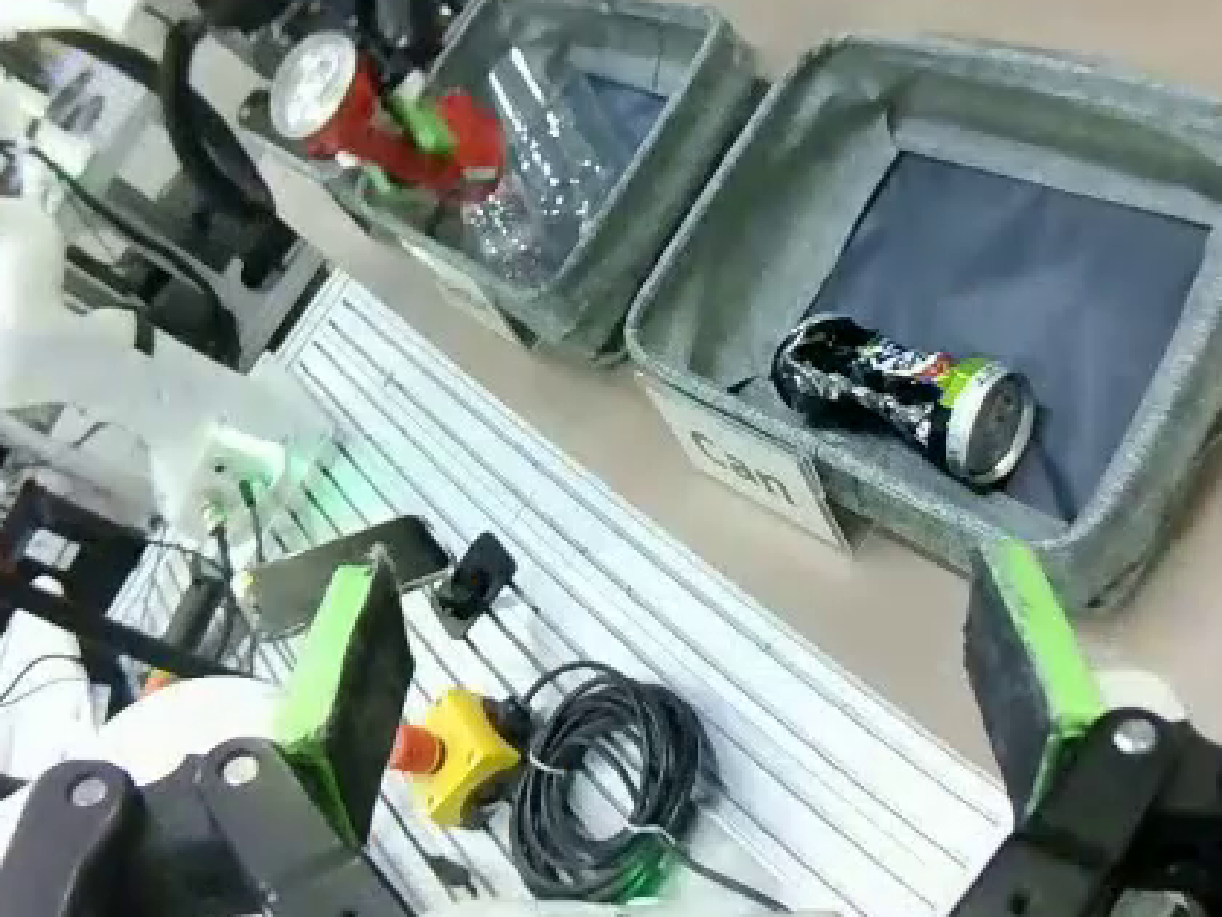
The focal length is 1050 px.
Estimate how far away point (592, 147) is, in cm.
79.7
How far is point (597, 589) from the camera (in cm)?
77.9
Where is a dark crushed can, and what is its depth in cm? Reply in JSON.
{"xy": [958, 411], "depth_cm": 45.3}
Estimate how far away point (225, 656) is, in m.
1.006
